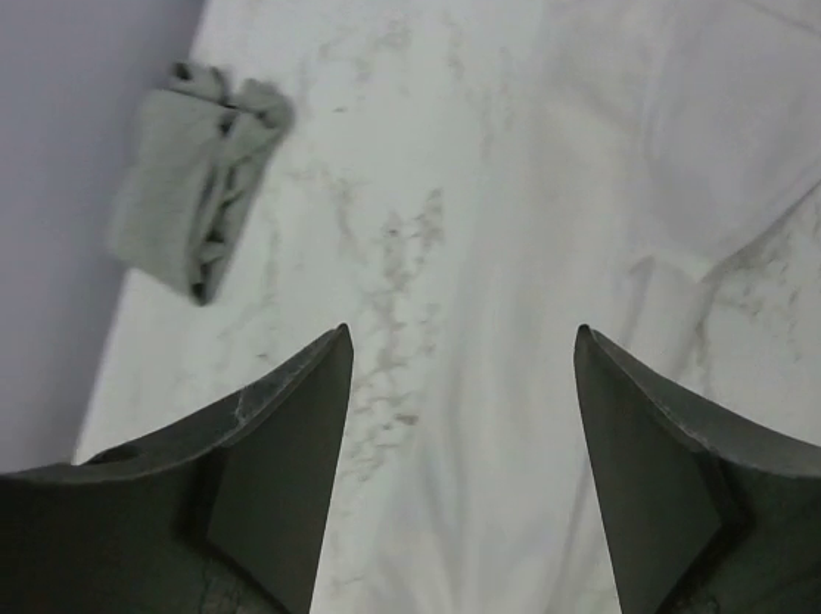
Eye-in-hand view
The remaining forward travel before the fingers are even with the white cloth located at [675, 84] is 25.1 centimeters.
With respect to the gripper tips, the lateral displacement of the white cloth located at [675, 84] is 13.9 centimeters to the right.
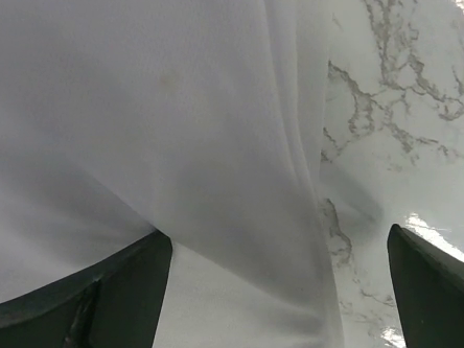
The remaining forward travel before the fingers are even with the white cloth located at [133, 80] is 2.1 centimeters.
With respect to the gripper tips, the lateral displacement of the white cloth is 4.2 centimeters to the left.
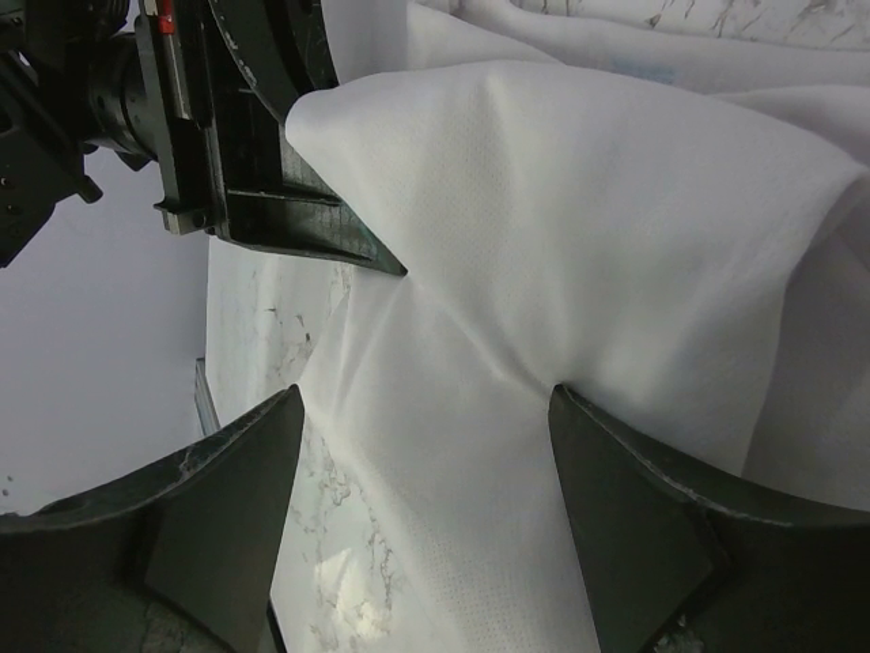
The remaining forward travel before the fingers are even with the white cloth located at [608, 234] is 1.7 centimeters.
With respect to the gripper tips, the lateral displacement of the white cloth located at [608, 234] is 4.4 centimeters to the right.
